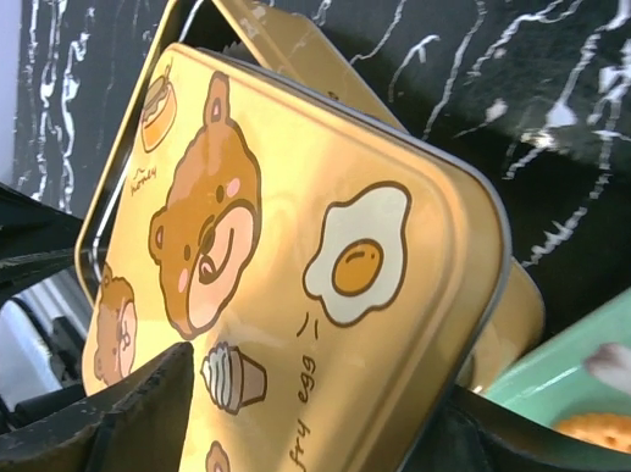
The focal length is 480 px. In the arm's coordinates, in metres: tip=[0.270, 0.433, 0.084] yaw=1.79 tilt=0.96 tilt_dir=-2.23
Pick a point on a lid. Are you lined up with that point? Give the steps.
Lid: pixel (295, 238)
Where the gripper would land if it went straight down: (286, 360)
Gap right in the picture ~ 0.018 m
Gap up in the picture ~ 0.038 m
Picture right, in the arm's axes = (cos(yaw), sin(yaw)) = (cos(1.79), sin(1.79)) = (-0.217, 0.976)
Picture up, in the arm's axes = (-sin(yaw), cos(yaw)) = (-0.976, -0.217)
Move = gap right * picture right + gap up * picture up = 0.018 * (-0.217, 0.976) + 0.038 * (-0.976, -0.217) = (-0.041, 0.009) m
Goal = tip + move = (0.270, 0.433) + (-0.041, 0.009) = (0.229, 0.442) m
Distance to move = sqrt((-0.041)**2 + 0.009**2) = 0.042 m
Lined up (within 0.02 m)? 0.042 >= 0.02, so no
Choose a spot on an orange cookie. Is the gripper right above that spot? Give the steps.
Orange cookie: pixel (613, 432)
Where the gripper would land if it went straight down: (286, 360)
Gap right in the picture ~ 0.079 m
Gap up in the picture ~ -0.022 m
Picture right, in the arm's axes = (cos(yaw), sin(yaw)) = (cos(1.79), sin(1.79)) = (-0.217, 0.976)
Picture up, in the arm's axes = (-sin(yaw), cos(yaw)) = (-0.976, -0.217)
Move = gap right * picture right + gap up * picture up = 0.079 * (-0.217, 0.976) + (-0.022) * (-0.976, -0.217) = (0.004, 0.082) m
Goal = tip + move = (0.270, 0.433) + (0.004, 0.082) = (0.274, 0.515) m
Distance to move = sqrt(0.004**2 + 0.082**2) = 0.082 m
Lined up (within 0.02 m)? 0.082 >= 0.02, so no
